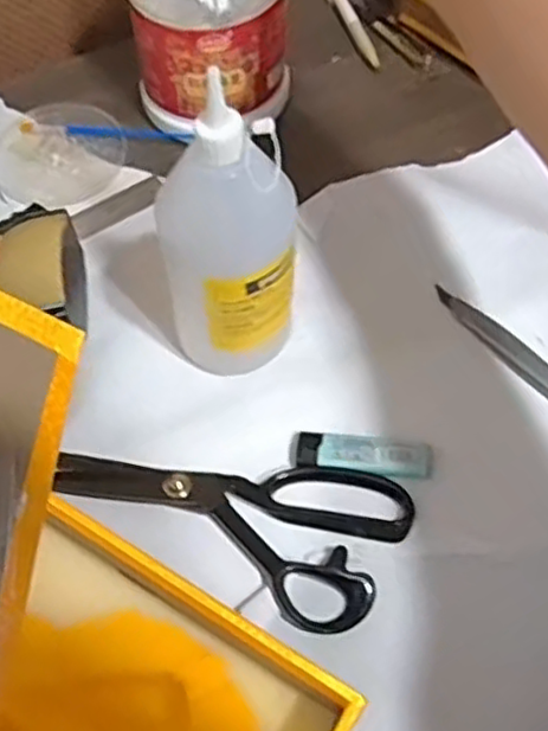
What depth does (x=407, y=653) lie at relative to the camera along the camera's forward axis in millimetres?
413

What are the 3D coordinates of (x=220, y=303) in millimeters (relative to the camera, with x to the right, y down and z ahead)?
(-30, -34, 440)

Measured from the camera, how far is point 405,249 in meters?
0.545

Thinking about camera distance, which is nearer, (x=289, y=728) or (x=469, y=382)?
(x=289, y=728)

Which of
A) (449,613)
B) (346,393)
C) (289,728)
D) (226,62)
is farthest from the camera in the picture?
(226,62)

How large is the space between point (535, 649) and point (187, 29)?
441 millimetres

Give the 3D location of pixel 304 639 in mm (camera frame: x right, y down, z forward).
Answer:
(17, 149, 417)

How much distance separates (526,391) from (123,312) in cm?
26.3

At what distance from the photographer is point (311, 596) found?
42.8cm

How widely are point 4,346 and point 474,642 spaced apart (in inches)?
11.43

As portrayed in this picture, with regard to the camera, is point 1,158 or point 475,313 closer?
point 475,313

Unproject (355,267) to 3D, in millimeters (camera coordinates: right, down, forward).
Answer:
(53, -64, 534)

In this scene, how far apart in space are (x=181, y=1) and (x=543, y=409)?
34.7 cm

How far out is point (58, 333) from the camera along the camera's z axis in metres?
0.305

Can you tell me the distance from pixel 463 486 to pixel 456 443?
0.027 metres

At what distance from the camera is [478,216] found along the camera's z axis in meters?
0.556

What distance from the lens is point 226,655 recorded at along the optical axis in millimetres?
363

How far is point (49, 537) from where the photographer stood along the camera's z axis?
1.310 feet

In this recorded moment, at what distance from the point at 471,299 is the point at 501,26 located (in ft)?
0.669

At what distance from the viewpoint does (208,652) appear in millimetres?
364

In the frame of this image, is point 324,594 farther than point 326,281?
No

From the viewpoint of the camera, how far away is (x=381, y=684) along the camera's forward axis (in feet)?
1.328

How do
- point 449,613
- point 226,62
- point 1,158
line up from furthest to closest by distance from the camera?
point 1,158
point 226,62
point 449,613
